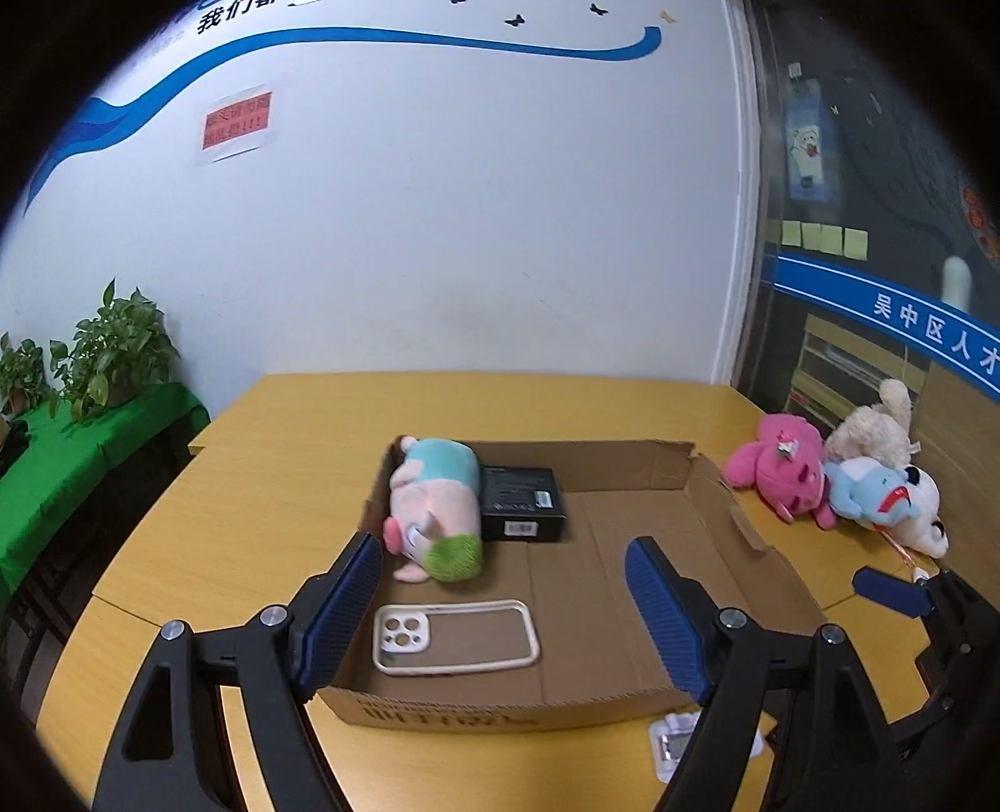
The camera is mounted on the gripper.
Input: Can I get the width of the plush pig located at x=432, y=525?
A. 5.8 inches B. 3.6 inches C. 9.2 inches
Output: B.
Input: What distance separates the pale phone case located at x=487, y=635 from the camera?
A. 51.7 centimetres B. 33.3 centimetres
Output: B.
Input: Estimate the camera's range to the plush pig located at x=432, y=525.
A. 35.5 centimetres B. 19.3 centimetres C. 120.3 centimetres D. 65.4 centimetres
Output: A.
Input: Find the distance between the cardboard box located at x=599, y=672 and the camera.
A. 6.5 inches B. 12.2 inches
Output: B.
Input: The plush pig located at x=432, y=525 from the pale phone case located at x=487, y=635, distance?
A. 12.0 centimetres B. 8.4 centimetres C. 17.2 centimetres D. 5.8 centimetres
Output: A.
